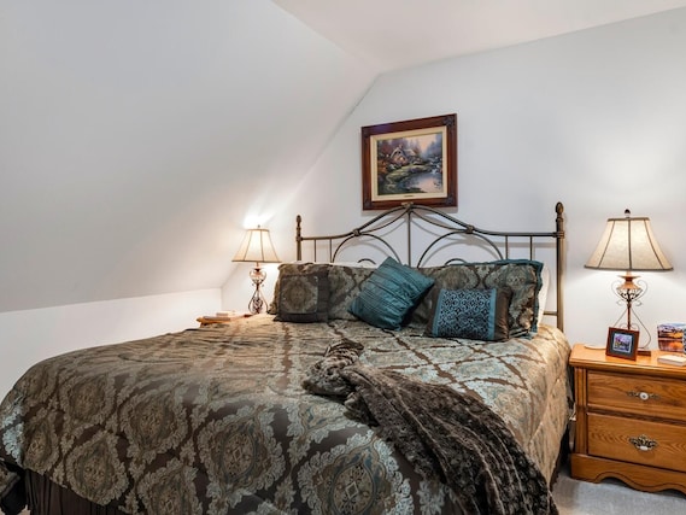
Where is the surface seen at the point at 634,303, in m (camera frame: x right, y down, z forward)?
(1.66, 0.26, 2.78)

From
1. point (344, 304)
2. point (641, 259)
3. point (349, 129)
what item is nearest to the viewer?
point (641, 259)

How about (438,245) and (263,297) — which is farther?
(263,297)

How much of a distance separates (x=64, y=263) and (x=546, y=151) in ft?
9.90

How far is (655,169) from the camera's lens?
2.72 metres

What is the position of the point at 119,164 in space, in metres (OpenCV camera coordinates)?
(-1.20, -0.50, 2.64)

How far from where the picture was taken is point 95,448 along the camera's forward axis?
173 centimetres

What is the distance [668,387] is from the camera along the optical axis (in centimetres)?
226

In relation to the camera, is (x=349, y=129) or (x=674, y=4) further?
(x=349, y=129)

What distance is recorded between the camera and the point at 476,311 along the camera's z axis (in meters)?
2.47

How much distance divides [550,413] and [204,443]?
1.36m

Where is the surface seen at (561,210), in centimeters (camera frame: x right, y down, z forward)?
(129, -28, 289)

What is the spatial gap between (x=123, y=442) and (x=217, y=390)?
0.41 m

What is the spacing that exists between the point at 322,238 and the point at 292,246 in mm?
331

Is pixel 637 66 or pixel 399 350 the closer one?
pixel 399 350

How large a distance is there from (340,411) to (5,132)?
1.90 meters

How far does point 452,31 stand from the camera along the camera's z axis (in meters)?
2.87

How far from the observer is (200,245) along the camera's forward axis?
147 inches

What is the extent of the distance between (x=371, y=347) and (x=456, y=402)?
94cm

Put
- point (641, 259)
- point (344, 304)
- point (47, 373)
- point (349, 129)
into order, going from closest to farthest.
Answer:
point (47, 373), point (641, 259), point (344, 304), point (349, 129)

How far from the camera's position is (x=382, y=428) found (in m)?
1.23

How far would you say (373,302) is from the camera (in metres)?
2.82

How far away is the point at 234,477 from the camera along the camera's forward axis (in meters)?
1.38
